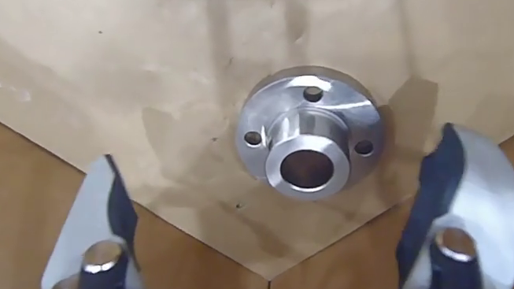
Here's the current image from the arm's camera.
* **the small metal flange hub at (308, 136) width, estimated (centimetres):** 6
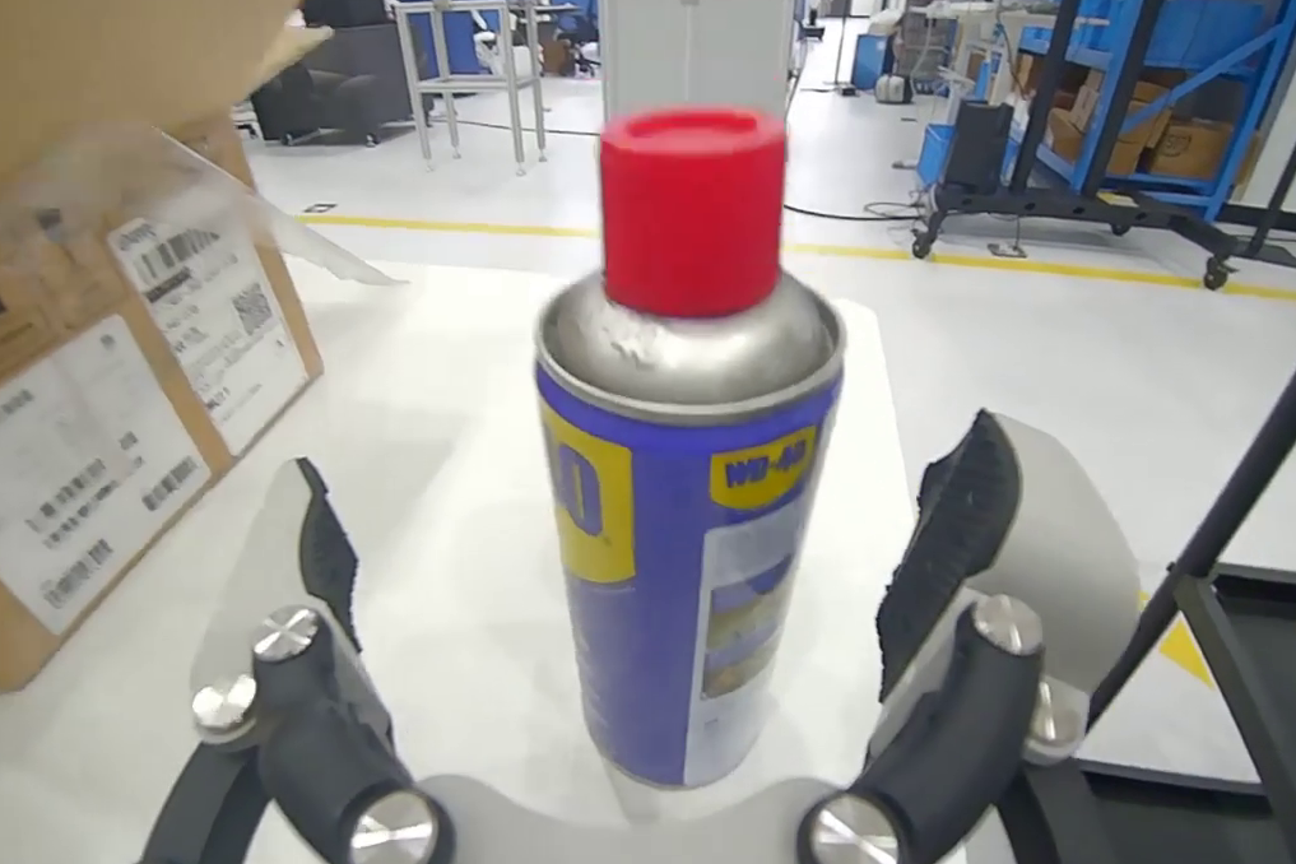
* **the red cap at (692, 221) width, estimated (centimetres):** 3
